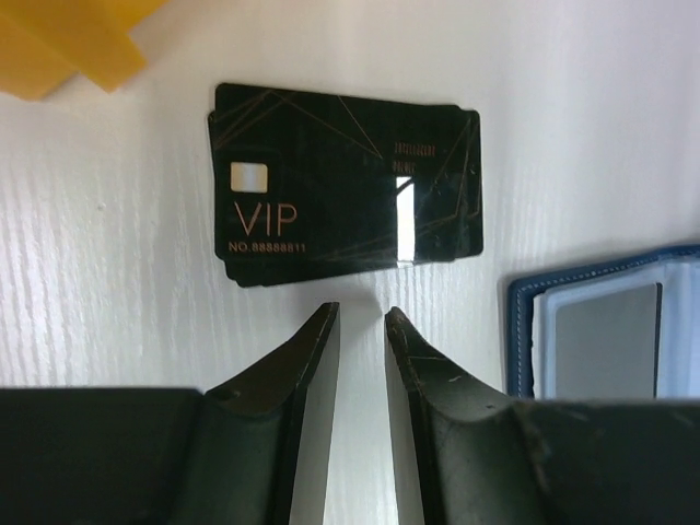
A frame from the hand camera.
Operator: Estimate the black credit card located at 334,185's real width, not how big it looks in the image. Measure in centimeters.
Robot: about 5.8 centimeters
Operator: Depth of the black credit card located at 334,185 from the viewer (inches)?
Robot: about 5.6 inches
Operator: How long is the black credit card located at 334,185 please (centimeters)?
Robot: about 9.2 centimeters
